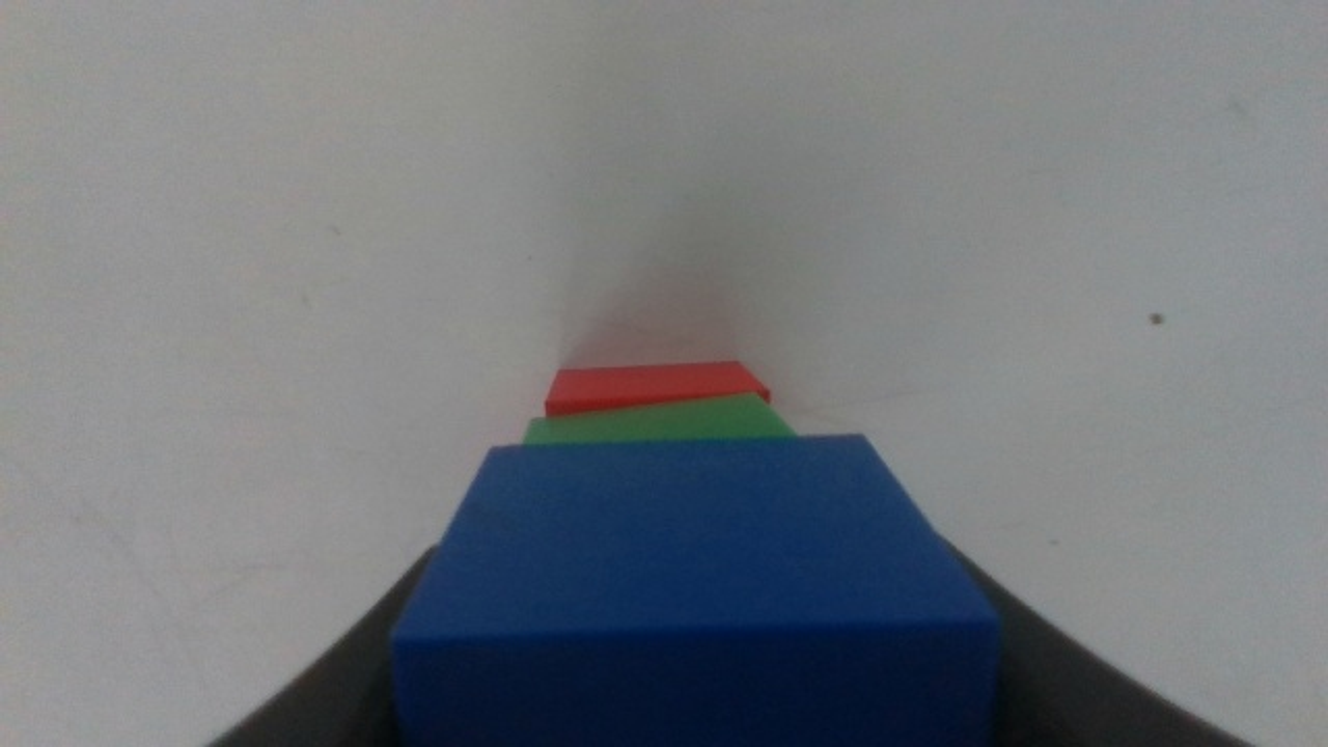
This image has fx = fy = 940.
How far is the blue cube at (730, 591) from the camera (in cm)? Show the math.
True size ~ 6.0 cm
Edge pixels: (416, 591), (976, 591)
Size in pixels = 976 - 416 = 560 px
Depth = focal length * true size / size in pixels = 940 * 6.0 / 560 = 10.1 cm
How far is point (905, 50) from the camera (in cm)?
25.5
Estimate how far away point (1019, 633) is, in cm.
9.0
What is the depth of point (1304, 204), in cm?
26.8
